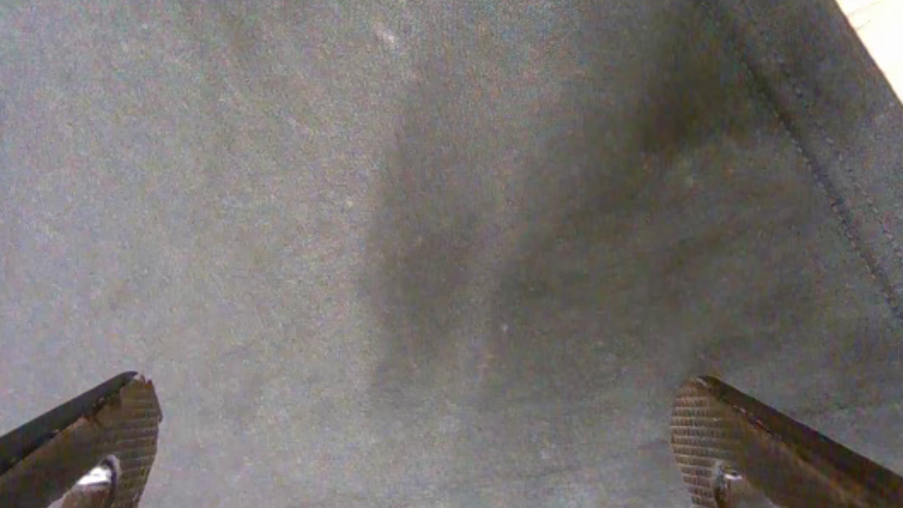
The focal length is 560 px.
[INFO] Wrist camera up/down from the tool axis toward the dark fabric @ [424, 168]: up
